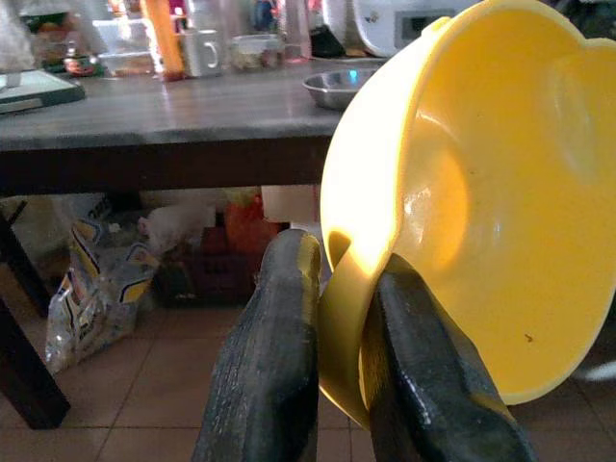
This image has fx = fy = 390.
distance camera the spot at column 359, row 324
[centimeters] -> It's 7.4 centimeters away.
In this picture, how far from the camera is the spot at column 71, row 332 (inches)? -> 41.9 inches.
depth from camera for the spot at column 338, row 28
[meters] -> The spot at column 338, row 28 sits about 0.981 meters away.
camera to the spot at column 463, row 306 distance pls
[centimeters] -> 15.8 centimeters or so.
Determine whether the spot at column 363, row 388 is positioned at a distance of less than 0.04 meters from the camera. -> nope
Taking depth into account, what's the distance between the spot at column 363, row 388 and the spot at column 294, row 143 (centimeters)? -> Straight line: 44.2 centimeters.
